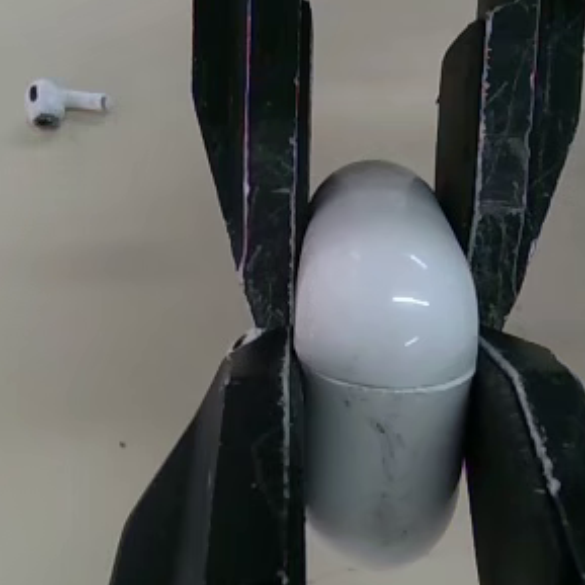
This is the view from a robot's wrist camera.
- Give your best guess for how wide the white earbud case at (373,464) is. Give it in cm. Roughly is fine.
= 2
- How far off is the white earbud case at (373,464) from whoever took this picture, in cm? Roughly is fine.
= 8
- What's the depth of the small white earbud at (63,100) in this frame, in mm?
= 280
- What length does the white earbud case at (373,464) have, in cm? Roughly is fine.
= 5
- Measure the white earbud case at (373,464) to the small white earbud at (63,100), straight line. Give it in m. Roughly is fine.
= 0.24
